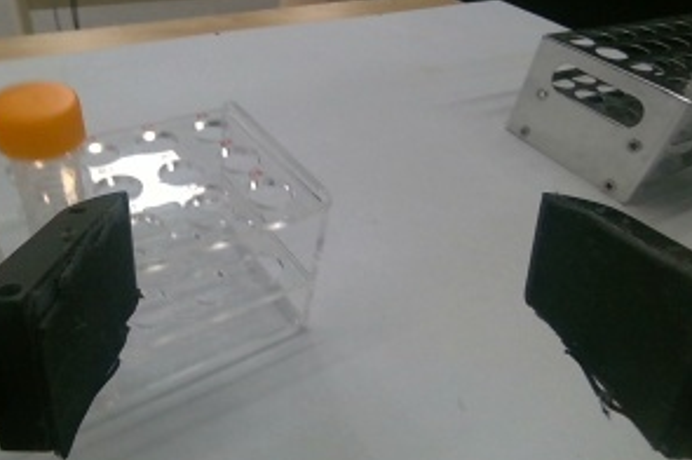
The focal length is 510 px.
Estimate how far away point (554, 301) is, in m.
0.09
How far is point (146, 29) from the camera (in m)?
0.53
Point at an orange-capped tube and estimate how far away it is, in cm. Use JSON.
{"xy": [36, 111], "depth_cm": 11.8}
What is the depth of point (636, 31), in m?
0.36
